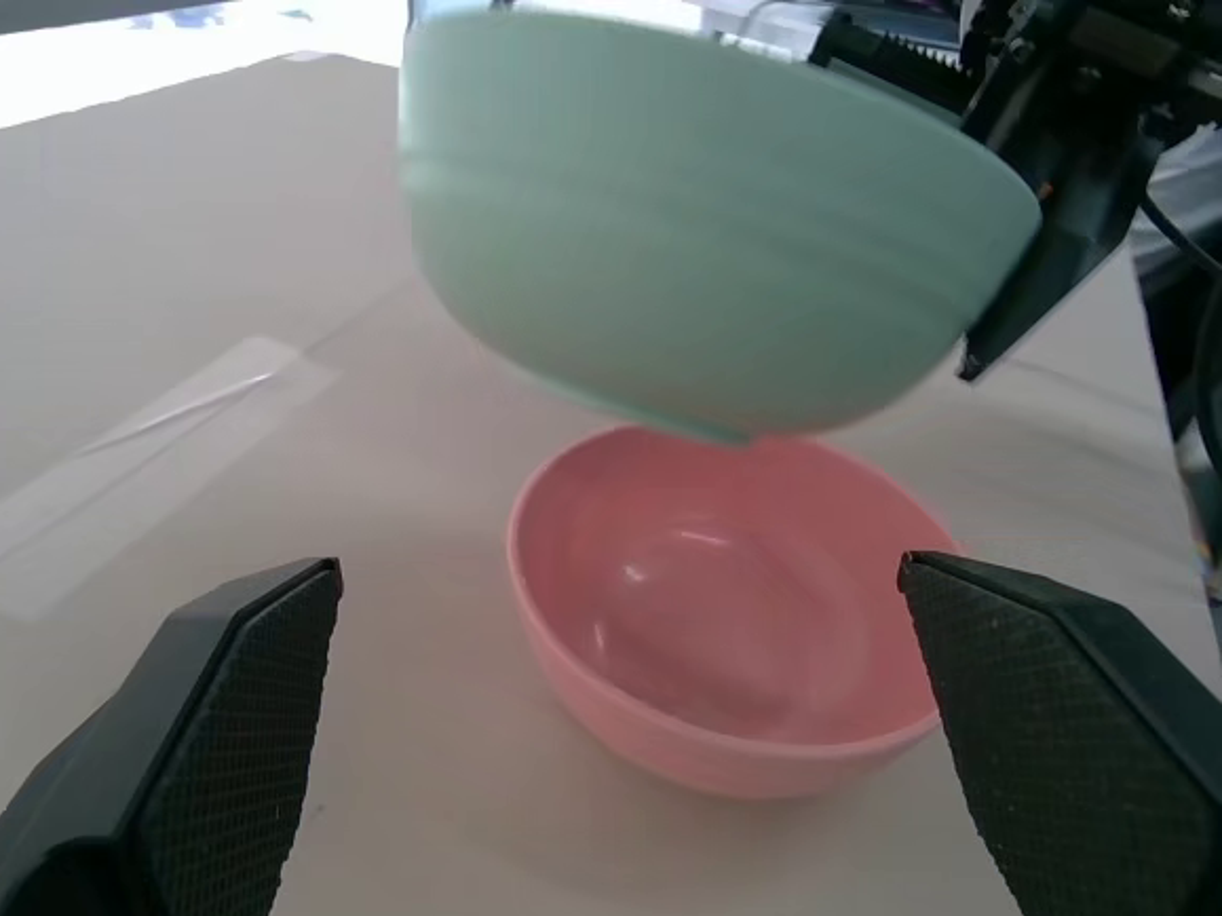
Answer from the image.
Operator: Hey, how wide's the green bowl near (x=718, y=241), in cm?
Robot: 6.8 cm
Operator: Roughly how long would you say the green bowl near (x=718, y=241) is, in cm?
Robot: 11.6 cm
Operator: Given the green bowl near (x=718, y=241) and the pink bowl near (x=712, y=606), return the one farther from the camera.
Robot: the pink bowl
